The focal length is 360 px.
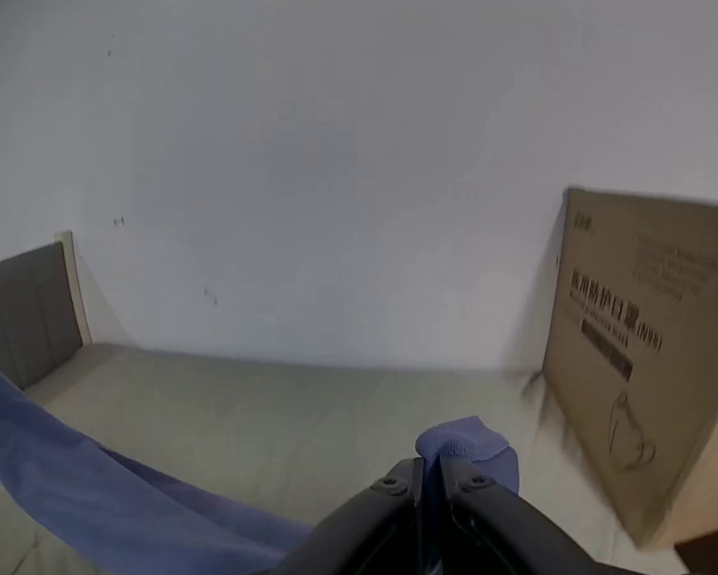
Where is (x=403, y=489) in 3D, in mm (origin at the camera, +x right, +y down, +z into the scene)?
(9, 52, 83)

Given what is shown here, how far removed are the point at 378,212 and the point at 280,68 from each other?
0.44 meters

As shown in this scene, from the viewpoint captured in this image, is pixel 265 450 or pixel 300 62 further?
pixel 300 62

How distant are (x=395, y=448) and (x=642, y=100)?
1.01 m

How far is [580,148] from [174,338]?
124.4 cm

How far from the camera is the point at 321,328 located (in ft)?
3.12

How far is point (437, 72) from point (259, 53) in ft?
1.47

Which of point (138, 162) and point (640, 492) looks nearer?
point (640, 492)

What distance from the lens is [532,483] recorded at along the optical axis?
1.616 ft

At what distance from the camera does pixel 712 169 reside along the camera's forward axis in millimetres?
634

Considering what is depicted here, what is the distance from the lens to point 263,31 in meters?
0.77

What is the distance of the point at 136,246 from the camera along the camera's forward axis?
980mm

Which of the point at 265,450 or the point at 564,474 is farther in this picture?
the point at 265,450

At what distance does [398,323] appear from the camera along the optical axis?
0.91 meters

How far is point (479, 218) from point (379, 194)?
0.800ft

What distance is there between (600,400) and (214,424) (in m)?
0.76

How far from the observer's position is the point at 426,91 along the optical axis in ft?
2.46

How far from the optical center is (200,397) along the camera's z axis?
2.600 ft

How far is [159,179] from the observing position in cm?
91.2

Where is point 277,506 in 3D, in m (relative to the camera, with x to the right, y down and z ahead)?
(-0.142, 0.332, 0.490)

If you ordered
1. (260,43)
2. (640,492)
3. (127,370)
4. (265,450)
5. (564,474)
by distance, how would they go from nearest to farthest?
(640,492) < (564,474) < (265,450) < (260,43) < (127,370)

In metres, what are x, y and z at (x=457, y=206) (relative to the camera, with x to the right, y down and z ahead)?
(0.226, -0.193, 0.812)

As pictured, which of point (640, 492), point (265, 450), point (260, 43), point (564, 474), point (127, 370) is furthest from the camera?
point (127, 370)
